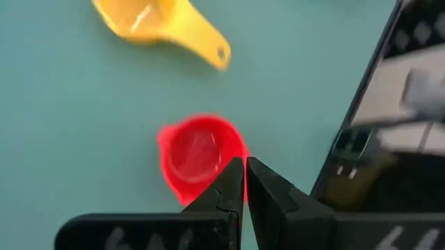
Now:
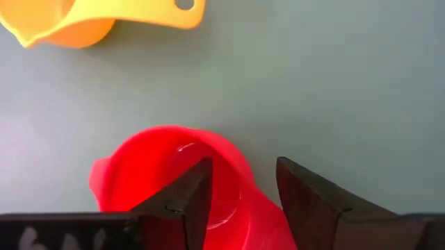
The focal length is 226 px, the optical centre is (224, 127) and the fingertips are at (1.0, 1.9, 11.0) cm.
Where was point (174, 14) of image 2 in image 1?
[217, 59]
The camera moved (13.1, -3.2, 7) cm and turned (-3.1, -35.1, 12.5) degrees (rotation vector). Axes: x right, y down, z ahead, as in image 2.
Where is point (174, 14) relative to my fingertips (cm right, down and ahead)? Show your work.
Match in image 1: (217, 59)
Lens distortion: small
Without the rotation = (217, 59) rotated by (3.1, 35.1, -12.5) degrees = (352, 19)
Shift in x = 352 − 174 = 178 px
Pixels from centre = 352 − 224 = 128 px
Depth = (focal length × move right − pixels from centre × move ahead) / shift = (226 × 13.1 − 128 × 7) / 178 = (2960.6 − 896) / 178 = 2064.6 / 178 = 11.6 cm
Right of the camera = (x − centre x) × depth / focal length = (174 − 224) × 11.6 / 226 = -2.6 cm
Down from the camera = (y − centre y) × depth / focal length = (14 − 127) × 11.6 / 226 = -5.8 cm
From the fingertips = (right, down, depth) − fingertips = (-2.6, -5.8, 11.6) − (1.0, 1.9, 11.0) = (-3.6, -7.7, 0.6) cm
Would the fingertips close on that exact spot? no
